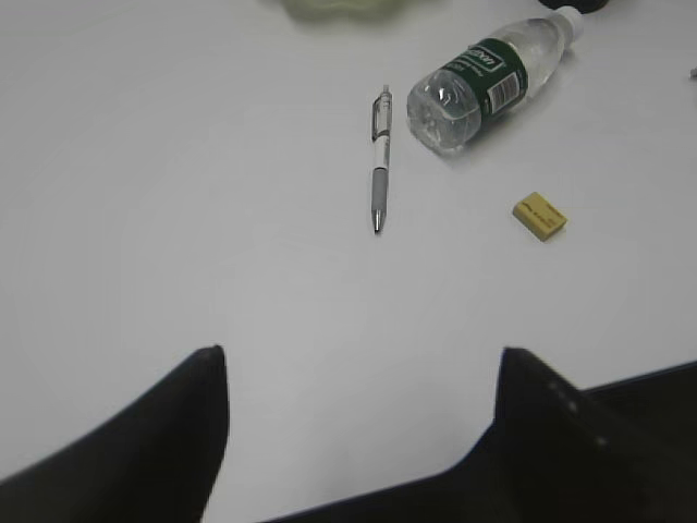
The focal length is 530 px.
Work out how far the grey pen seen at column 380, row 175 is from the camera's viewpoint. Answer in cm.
Maybe 41.2 cm.
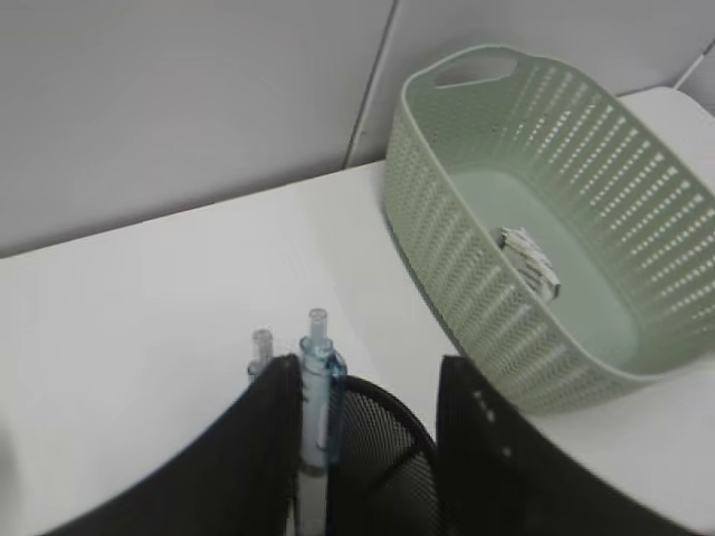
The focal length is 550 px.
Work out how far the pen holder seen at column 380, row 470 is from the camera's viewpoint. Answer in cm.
Maybe 18.9 cm.
